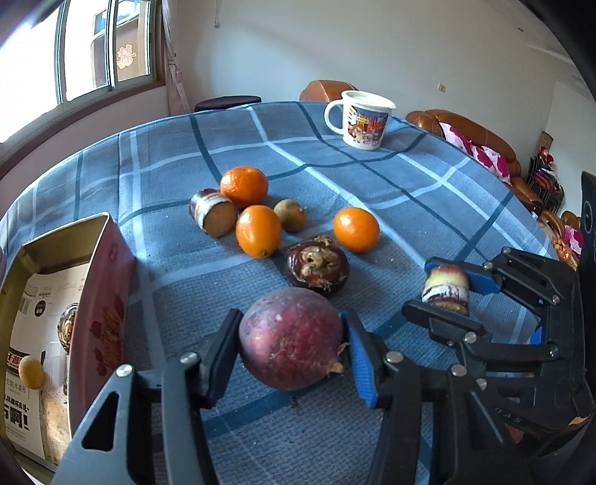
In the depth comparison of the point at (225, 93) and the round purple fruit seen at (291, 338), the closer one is the round purple fruit seen at (291, 338).
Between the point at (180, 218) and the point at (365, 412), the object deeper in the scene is the point at (180, 218).
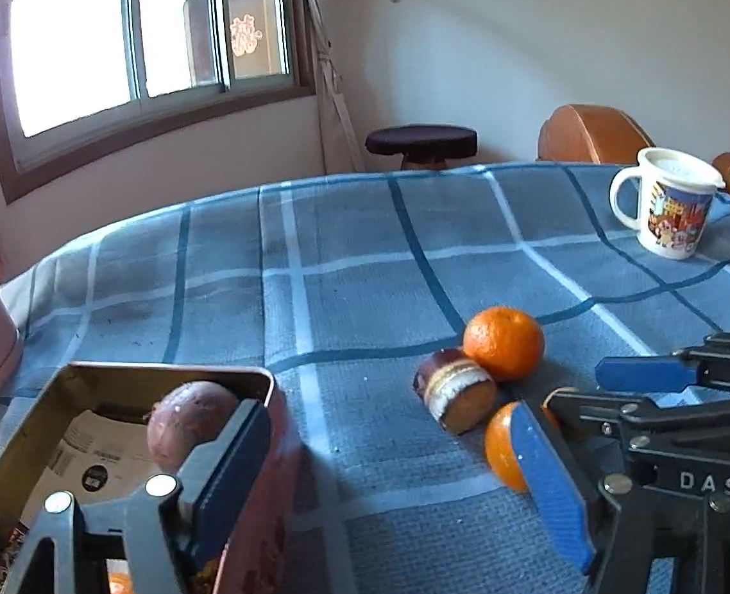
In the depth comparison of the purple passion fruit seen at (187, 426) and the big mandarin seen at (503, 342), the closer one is the purple passion fruit.
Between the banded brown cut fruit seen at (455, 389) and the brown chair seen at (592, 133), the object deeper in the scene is the brown chair.
